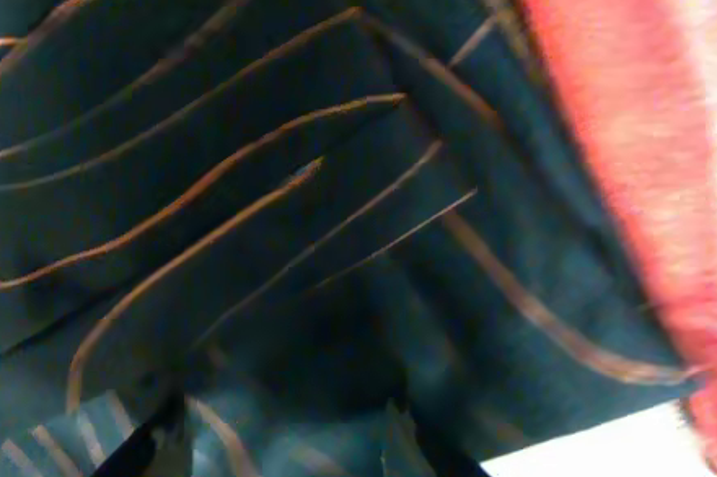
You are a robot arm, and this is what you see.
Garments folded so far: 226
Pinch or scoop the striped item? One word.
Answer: Pinch
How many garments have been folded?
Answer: 226 garments
left or right to line up w/ the patterned fabric at pixel (175, 166)? Answer in JSON.
Answer: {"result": "left"}
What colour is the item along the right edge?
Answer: Pinkish red
For alignment with the patterned fabric at pixel (175, 166), how much vertical motion in the tool frame does the gripper need in meters? Answer in JSON. Count down as positive.
Answer: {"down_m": -0.048}
Along the gripper's pointing direction, how far is the fingertip plane from the patterned fabric at pixel (175, 166) in meters? Answer in JSON.
Answer: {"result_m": 0.009}
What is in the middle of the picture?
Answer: It is a piece of dark fabric with thin stripes.
